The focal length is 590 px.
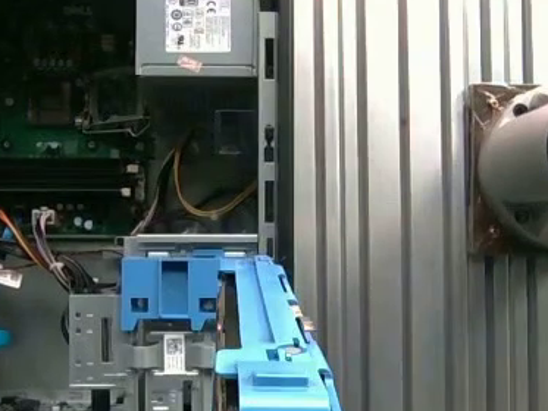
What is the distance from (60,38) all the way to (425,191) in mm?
359

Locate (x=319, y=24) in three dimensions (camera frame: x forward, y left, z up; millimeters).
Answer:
(572, -41, 169)

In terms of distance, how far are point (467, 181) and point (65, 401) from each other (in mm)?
421

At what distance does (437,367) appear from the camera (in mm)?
542

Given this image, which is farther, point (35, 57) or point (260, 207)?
point (35, 57)

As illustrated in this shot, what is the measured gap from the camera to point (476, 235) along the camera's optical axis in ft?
1.815

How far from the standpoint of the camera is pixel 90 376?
13.88 inches

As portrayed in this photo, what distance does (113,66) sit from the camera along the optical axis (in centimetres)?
52.1

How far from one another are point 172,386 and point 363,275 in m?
0.245

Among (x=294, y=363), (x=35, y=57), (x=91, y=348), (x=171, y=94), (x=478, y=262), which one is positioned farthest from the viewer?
(x=478, y=262)

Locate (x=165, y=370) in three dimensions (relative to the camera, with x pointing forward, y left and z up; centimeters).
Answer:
(35.8, 6.9, -10.5)

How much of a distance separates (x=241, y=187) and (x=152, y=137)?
0.092 m

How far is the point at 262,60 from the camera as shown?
1.263ft

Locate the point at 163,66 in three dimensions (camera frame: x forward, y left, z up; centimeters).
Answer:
(38.7, 7.2, 9.0)

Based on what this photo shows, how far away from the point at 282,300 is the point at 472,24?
19.65 inches

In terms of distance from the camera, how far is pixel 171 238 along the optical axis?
364 mm

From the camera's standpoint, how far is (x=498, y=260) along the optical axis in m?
0.561

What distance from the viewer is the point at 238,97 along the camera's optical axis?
0.429 m

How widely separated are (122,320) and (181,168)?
206 millimetres

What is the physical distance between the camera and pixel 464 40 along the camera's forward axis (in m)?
0.585

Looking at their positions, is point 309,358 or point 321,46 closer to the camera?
point 309,358

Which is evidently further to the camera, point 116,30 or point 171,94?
point 116,30

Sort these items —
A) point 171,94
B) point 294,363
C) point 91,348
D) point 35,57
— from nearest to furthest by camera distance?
point 294,363 → point 91,348 → point 171,94 → point 35,57
